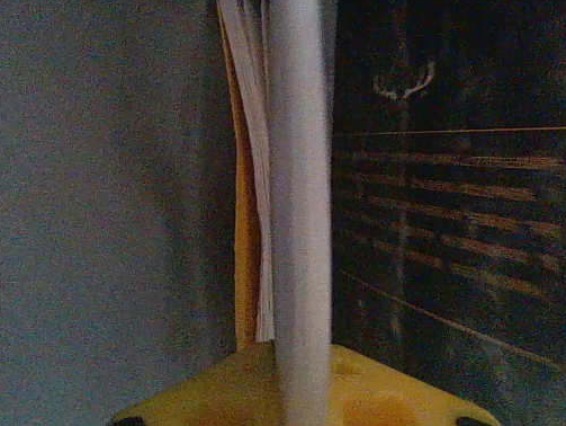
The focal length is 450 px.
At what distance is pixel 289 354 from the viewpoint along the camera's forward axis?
2.67 inches

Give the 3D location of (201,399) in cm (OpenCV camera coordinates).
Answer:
(-1.3, 2.9, 7.0)

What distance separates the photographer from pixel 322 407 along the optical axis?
0.063 m

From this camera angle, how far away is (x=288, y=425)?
6.5cm

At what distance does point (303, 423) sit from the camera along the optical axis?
64 millimetres

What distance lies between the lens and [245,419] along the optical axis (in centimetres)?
6.8

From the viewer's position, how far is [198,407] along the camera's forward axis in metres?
0.070

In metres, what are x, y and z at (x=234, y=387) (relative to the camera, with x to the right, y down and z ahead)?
(-0.008, 0.028, 0.073)

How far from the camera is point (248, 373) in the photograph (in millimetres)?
77

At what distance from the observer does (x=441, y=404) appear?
0.066 m

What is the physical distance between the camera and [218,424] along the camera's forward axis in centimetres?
7.1
